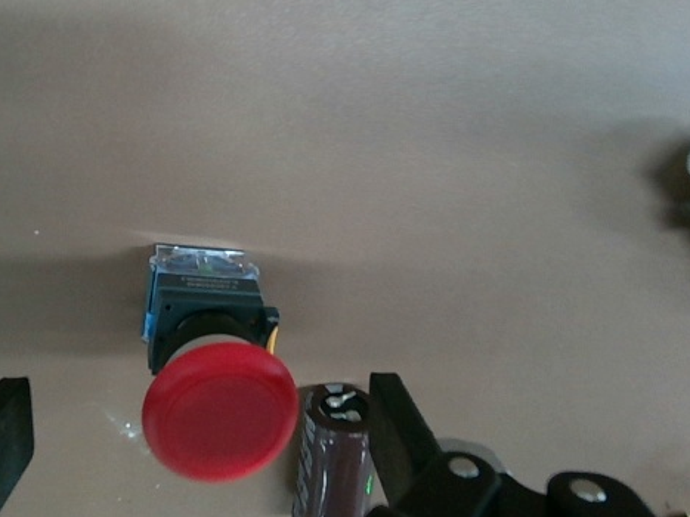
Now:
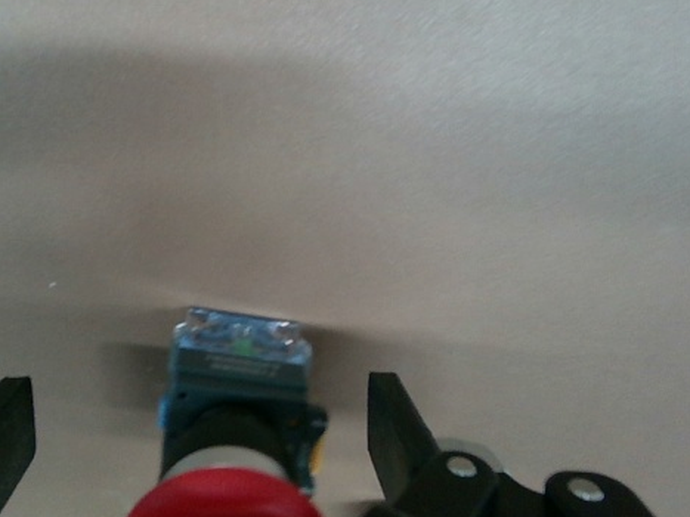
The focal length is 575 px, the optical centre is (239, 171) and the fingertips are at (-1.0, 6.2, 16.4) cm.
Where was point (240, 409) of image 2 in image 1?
[215, 312]
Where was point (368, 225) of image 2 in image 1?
[298, 169]
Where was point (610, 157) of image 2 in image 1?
[477, 111]
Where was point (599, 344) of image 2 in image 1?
[467, 255]
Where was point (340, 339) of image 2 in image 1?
[279, 261]
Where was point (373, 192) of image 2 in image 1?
[301, 143]
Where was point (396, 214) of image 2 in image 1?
[319, 161]
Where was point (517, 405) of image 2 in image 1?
[409, 304]
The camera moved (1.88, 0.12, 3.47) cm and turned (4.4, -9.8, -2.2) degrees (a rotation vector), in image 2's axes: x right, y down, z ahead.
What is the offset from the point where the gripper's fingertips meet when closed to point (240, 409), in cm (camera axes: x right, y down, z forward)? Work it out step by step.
In image 1: (215, 312)
Lens distortion: small
With the camera's turn undone = (215, 312) rotated by (-4.4, 9.8, 2.2) degrees = (308, 362)
Shift in x = 308 - 240 = 68 px
Pixels from centre = 308 - 239 = 69 px
Depth = (focal length * move right - pixels from centre * move ahead) / shift = (575 * 1.88 - 69 * 3.47) / 68 = (1081 - 239.43) / 68 = 841.57 / 68 = 12.4 cm
Right of the camera = (x - centre x) * depth / focal length = (240 - 239) * 12.4 / 575 = 0.0 cm
Down from the camera = (y - centre y) * depth / focal length = (409 - 171) * 12.4 / 575 = 5.1 cm
Offset = (right, down, depth) - fingertips = (0.0, 5.1, 12.4) - (-1.0, 6.2, 16.4) = (1.0, -1.1, -4.0) cm
Is that point where the fingertips would close? maybe
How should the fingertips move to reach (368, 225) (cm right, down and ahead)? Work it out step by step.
In image 1: (298, 169)
Lens distortion: small
With the camera's turn undone = (298, 169) rotated by (-4.4, 9.8, 2.2) degrees = (400, 218)
Shift in x = 400 - 368 = 32 px
Pixels from centre = 400 - 239 = 161 px
Depth = (focal length * move right - pixels from centre * move ahead) / shift = (575 * 1.88 - 161 * 3.47) / 32 = (1081 - 558.67) / 32 = 522.33 / 32 = 16.3 cm
Right of the camera = (x - centre x) * depth / focal length = (368 - 239) * 16.3 / 575 = 3.7 cm
Down from the camera = (y - centre y) * depth / focal length = (225 - 171) * 16.3 / 575 = 1.5 cm
Offset = (right, down, depth) - fingertips = (3.7, 1.5, 16.3) - (-1.0, 6.2, 16.4) = (4.7, -4.7, -0.1) cm
Is that point where the fingertips would close? no
